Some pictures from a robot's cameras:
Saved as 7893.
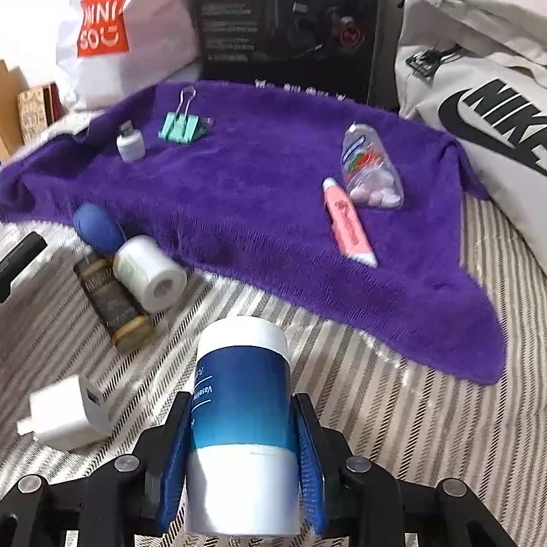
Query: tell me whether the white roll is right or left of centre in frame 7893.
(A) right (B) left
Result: (B)
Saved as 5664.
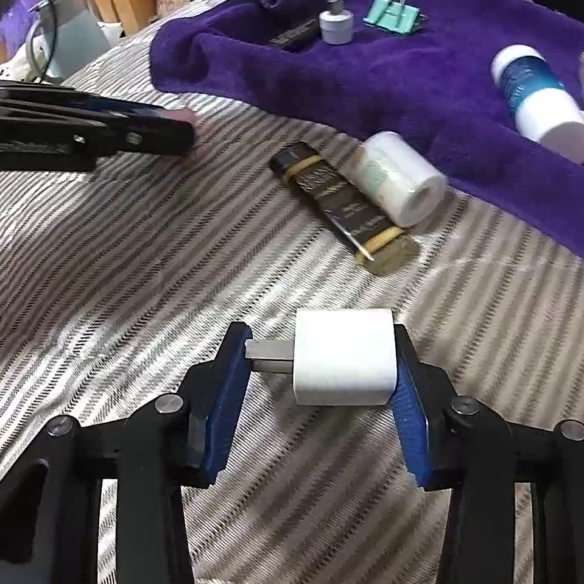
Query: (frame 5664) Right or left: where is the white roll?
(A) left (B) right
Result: (B)
